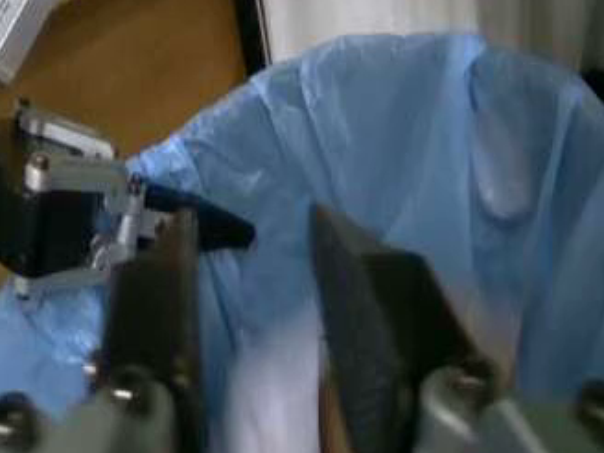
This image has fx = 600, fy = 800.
**I need to know which is nearer the camera, the point at <286, 209> or the point at <50, 299>.
A: the point at <50, 299>
B: the point at <286, 209>**
A

**I need to know which is nearer the camera, the point at <87, 183> or the point at <313, 144>.
A: the point at <87, 183>
B: the point at <313, 144>**
A

**I need to know which is nearer the camera, the point at <444, 8> or the point at <225, 139>.
A: the point at <444, 8>
B: the point at <225, 139>**
B

**So how far away from us is the point at <240, 260> in this picture?
A: 28.4 cm
B: 20.2 cm
C: 14.4 cm**
A

**Distance, the point at <240, 260> to the point at <225, 139>?
A: 4.6 cm
B: 8.2 cm**
A

**distance from the point at <286, 209> to the point at <87, 183>?
A: 10.3 cm
B: 19.3 cm
C: 2.9 cm
D: 5.4 cm**
A

**Kindly provide the distance between the point at <313, 144> and the point at <444, 8>.
A: 208.9 cm
B: 28.2 cm
C: 107.2 cm
D: 55.0 cm**
B

